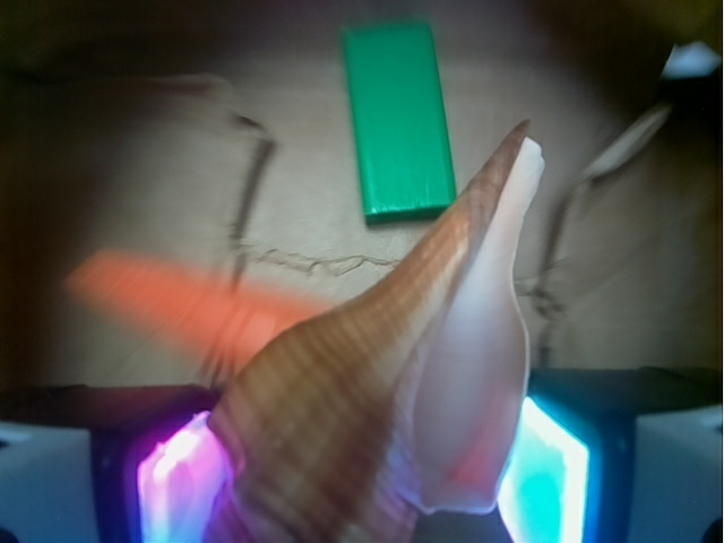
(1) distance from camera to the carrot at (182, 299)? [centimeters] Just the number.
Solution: 12.8
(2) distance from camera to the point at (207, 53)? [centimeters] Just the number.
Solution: 12.9
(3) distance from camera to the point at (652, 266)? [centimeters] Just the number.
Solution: 12.6
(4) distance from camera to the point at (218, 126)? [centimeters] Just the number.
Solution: 12.9
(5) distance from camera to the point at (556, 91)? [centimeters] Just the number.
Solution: 12.8
